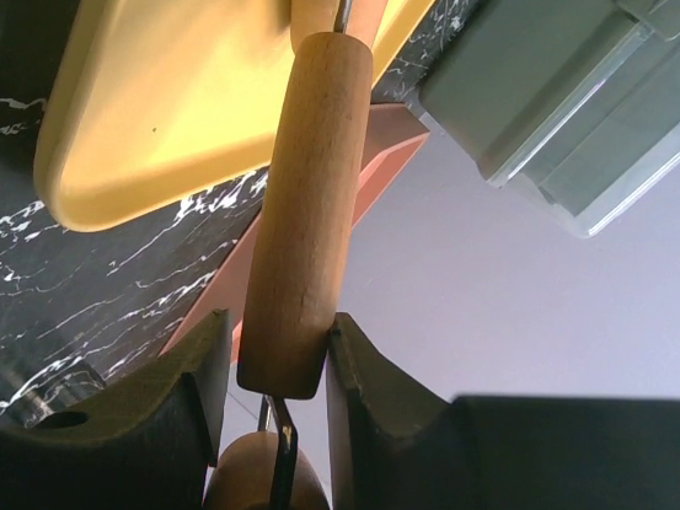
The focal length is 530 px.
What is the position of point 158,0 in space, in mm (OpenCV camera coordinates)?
(-44, -62, 127)

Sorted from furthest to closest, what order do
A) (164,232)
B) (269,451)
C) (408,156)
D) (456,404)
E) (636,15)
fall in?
1. (408,156)
2. (636,15)
3. (164,232)
4. (269,451)
5. (456,404)

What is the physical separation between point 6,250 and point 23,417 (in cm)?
15.0

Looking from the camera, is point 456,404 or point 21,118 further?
point 21,118

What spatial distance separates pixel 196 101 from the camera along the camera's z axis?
17.8 cm

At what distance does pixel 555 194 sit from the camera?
0.507 m

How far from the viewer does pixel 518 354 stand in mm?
765

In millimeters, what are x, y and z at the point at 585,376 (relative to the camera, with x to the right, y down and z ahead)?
(333, 166, 746)

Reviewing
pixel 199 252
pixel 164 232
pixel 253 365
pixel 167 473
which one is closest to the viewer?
pixel 167 473

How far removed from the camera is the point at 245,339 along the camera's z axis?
0.127 m

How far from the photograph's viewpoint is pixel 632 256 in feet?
2.246

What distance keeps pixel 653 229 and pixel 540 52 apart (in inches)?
12.91

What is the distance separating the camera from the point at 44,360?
0.243 m

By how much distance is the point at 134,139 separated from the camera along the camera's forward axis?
0.537 ft

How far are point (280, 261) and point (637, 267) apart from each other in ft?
2.224

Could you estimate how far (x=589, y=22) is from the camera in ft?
1.441

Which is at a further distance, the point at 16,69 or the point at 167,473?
the point at 16,69

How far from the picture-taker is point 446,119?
1.663 feet

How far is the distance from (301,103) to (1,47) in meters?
0.069

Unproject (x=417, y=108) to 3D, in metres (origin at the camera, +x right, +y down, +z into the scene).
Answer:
(0.080, -0.153, 0.565)

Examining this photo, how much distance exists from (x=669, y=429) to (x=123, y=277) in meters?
0.249

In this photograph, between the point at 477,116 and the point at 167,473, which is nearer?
the point at 167,473

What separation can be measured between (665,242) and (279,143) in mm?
669
